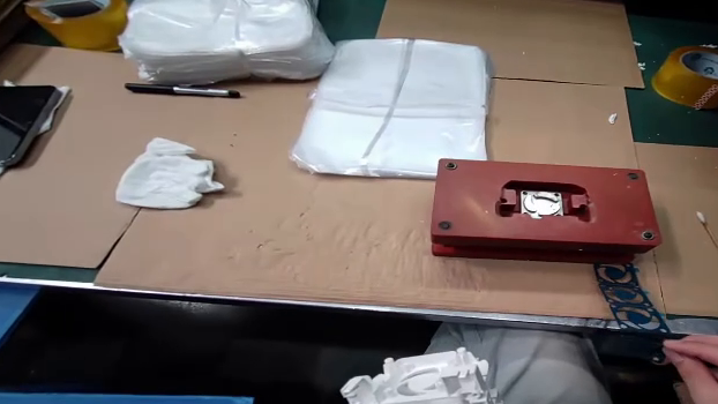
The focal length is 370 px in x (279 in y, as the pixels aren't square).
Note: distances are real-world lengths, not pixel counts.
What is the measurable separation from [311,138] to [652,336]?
0.44 meters

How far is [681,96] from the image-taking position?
18.31 inches

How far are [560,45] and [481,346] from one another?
1.926 ft

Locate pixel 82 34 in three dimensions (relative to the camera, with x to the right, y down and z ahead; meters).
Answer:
(-0.338, -0.275, 0.670)

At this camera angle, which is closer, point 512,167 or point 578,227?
point 578,227

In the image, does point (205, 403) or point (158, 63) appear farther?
point (158, 63)

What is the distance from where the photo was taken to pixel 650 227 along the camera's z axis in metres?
0.28

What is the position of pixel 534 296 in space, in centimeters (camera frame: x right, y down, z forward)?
(16.7, 11.8, 31.7)

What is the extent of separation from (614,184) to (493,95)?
270 millimetres

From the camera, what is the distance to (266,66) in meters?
0.57

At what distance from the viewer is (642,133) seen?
0.44 meters

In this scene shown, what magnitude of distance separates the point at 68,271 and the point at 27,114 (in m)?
0.28

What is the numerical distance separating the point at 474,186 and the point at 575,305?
18.2 cm

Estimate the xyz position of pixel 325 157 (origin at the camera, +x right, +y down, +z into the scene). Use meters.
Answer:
(-0.031, -0.064, 0.465)

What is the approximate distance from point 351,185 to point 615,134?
1.138 ft

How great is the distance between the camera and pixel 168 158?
0.49m

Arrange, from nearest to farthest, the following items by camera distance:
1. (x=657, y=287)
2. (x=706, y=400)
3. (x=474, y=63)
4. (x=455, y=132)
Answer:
1. (x=706, y=400)
2. (x=657, y=287)
3. (x=455, y=132)
4. (x=474, y=63)

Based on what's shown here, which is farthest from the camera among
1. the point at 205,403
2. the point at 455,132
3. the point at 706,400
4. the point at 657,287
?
the point at 455,132

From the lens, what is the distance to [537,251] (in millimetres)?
314

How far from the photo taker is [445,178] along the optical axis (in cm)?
35.9

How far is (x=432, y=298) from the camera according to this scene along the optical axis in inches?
13.30

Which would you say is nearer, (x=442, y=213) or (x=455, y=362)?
(x=455, y=362)

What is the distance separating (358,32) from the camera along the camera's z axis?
64.7 cm
